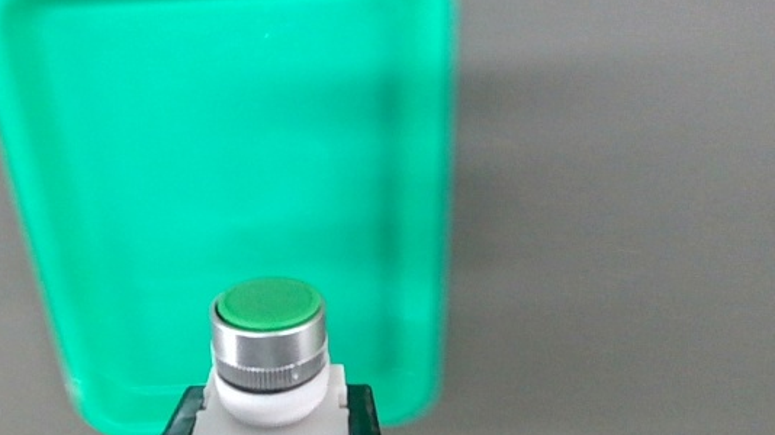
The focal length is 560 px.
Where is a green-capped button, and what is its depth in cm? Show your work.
Pixel: (260, 303)
Endpoints: (216, 305), (321, 305)
Apparent size = 321 - 216 = 105 px
Physical size ≈ 2.5 cm
Distance = focal length × physical size / apparent size = 560 × 2.5 / 105 = 13.3 cm
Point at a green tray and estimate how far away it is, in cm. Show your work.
Pixel: (221, 118)
Endpoints: (17, 203), (448, 178)
Apparent size = √((448 - 17)² + (203 - 178)²) = 432 px
Physical size ≈ 27.1 cm
Distance = focal length × physical size / apparent size = 560 × 27.1 / 432 = 35.1 cm
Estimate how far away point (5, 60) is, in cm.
31.5
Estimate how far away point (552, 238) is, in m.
0.400
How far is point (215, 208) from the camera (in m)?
0.382
